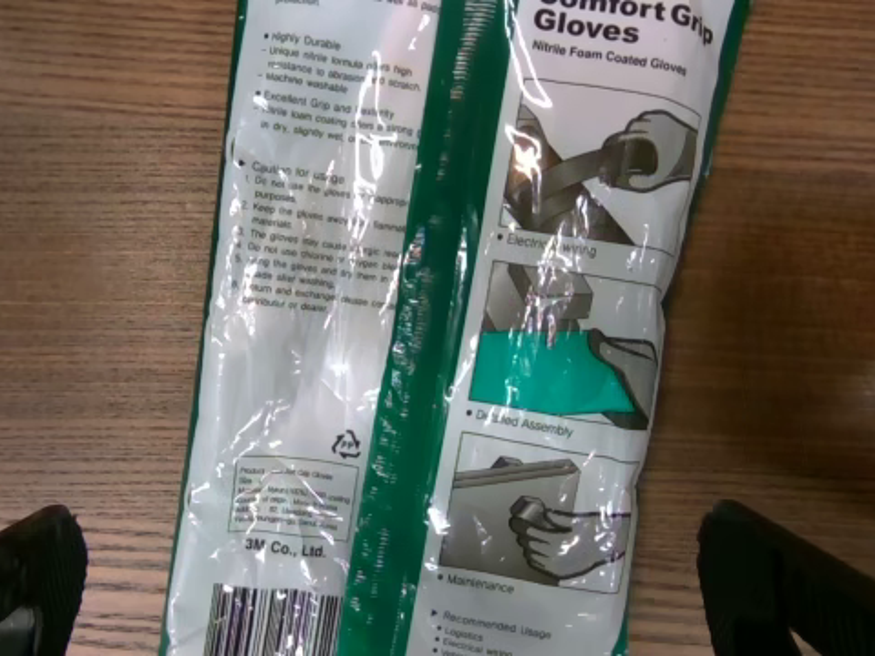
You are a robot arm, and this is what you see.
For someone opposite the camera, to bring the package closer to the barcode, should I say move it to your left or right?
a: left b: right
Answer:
b
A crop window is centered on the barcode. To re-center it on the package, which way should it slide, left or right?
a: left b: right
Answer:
b
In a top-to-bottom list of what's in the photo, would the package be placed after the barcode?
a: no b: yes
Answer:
a
